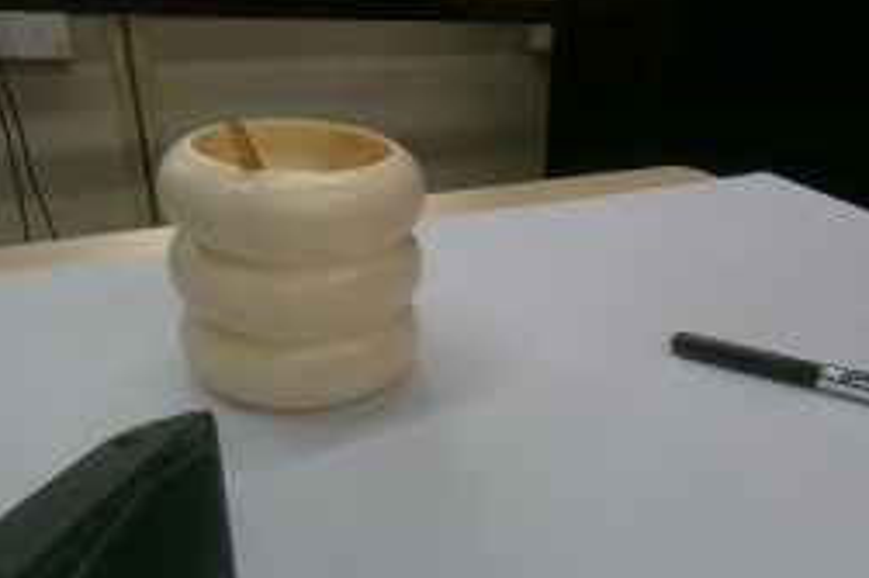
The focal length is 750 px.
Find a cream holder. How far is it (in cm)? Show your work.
Location: (292, 261)
Edge pixels: (171, 264), (420, 264)
Span in pixels = 420 - 171 = 249 px
Actual span ~ 9.6 cm
Distance = focal length * actual span / span in pixels = 750 * 9.6 / 249 = 28.9 cm
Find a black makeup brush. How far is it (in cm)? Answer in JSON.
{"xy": [829, 378], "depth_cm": 36.5}
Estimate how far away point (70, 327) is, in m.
0.353
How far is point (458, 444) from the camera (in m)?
0.305
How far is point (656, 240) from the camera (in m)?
0.528
